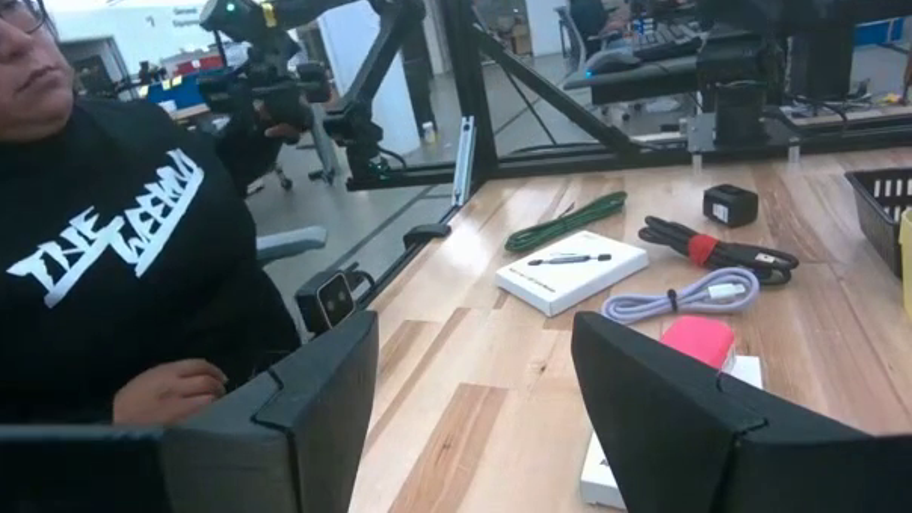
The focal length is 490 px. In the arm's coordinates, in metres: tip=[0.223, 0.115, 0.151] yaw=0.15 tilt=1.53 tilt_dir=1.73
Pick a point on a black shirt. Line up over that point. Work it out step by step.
Black shirt: at (112, 257)
Spot straight below the gripper: below the picture
Offset right in the picture: about -0.305 m
Offset up in the picture: about 0.295 m
Picture right, in the arm's axes = (cos(yaw), sin(yaw)) = (cos(0.15), sin(0.15)) = (0.989, 0.149)
Picture up, in the arm's axes = (-sin(yaw), cos(yaw)) = (-0.149, 0.989)
Move = offset right * picture right + offset up * picture up = -0.305 * (0.989, 0.149) + 0.295 * (-0.149, 0.989) = (-0.346, 0.246) m
Target = tip + move = (0.223, 0.115) + (-0.346, 0.246) = (-0.123, 0.361) m
Length of the move = sqrt((-0.346)^2 + 0.246^2) = 0.425 m
Already lined up (within 0.02 m)? 0.425 >= 0.02, so no
